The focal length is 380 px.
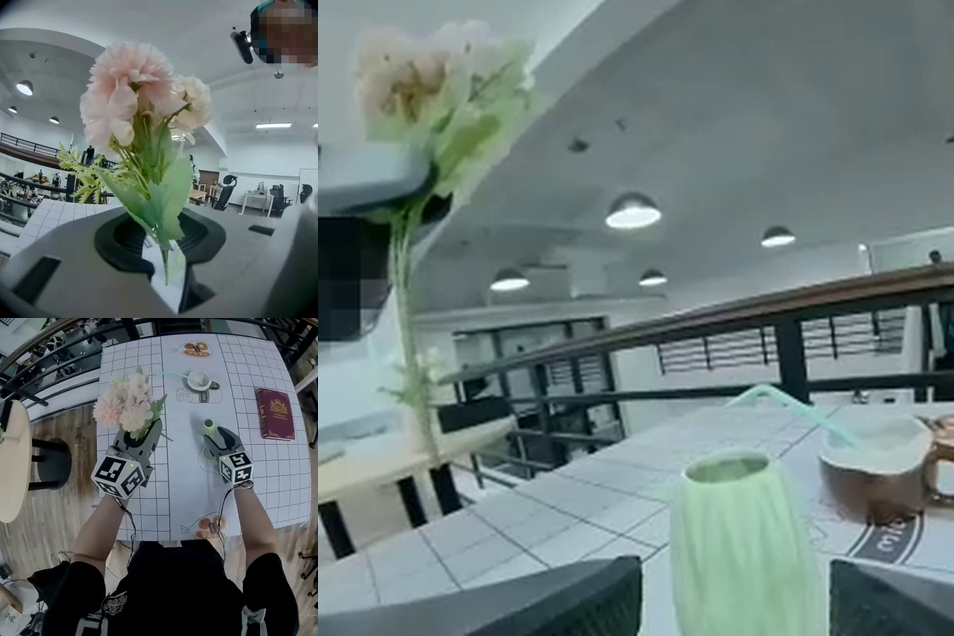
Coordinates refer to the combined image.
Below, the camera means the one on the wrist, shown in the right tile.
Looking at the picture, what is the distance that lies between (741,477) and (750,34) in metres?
3.277

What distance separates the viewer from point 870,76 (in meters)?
2.712

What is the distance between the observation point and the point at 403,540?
380 millimetres

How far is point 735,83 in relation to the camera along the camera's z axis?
9.727ft

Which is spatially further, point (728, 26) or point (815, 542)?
point (728, 26)

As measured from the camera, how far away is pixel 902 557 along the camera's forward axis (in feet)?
0.575

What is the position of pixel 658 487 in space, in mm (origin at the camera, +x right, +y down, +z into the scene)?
(20, 194, 407)

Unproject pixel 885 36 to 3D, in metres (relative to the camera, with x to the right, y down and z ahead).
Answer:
(1.792, -2.331, 2.231)

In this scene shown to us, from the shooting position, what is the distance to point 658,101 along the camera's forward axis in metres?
3.170

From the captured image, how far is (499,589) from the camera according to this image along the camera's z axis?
0.244 feet

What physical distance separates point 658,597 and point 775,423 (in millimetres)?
413

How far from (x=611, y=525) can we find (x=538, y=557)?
74mm

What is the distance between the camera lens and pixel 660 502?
36.6cm

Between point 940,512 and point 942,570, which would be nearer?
point 942,570

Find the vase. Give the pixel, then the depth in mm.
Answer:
(750, 589), 89 mm

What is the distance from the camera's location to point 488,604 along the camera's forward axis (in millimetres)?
68

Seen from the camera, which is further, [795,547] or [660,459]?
[660,459]

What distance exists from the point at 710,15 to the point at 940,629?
3166 millimetres
